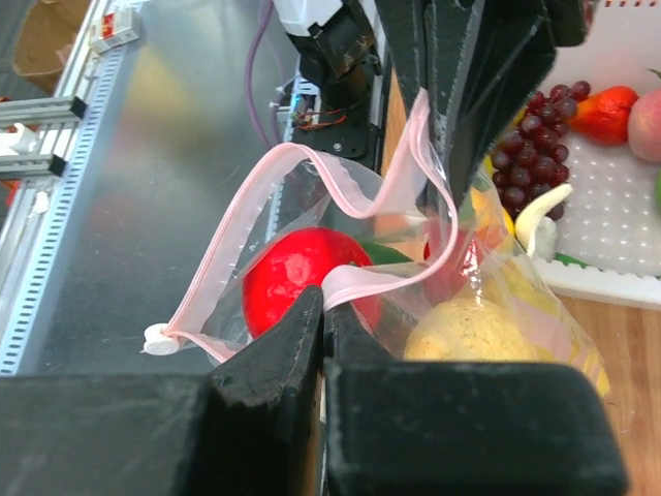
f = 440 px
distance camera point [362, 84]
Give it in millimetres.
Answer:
563 millimetres
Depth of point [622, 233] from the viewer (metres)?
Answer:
0.444 metres
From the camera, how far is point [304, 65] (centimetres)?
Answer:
51.1 centimetres
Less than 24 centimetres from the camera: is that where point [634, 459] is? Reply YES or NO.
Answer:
NO
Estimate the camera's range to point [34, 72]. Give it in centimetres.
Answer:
187.9 centimetres
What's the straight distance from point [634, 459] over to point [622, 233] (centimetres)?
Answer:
21.4 centimetres
